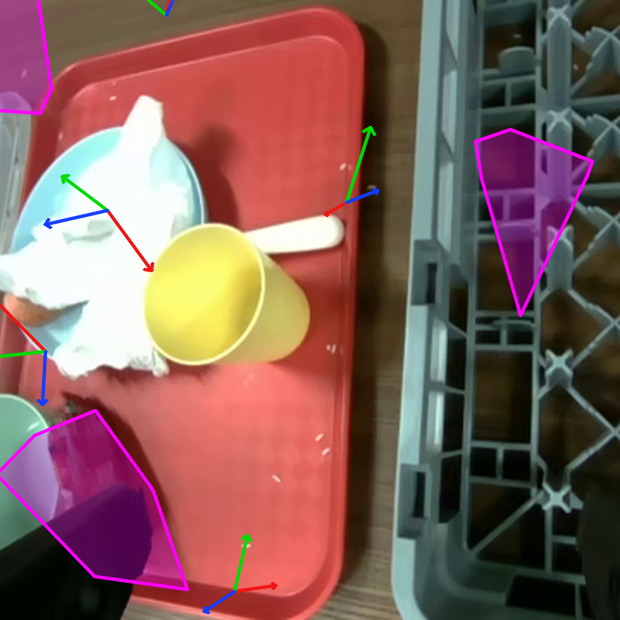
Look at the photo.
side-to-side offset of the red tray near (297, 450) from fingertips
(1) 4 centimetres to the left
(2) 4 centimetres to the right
1
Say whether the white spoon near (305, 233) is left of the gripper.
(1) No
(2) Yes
2
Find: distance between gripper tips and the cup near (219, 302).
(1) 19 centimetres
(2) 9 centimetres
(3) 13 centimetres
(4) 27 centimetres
4
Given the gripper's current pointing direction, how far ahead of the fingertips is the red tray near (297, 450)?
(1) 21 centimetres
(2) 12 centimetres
1
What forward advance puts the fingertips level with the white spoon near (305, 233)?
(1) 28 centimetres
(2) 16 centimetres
1
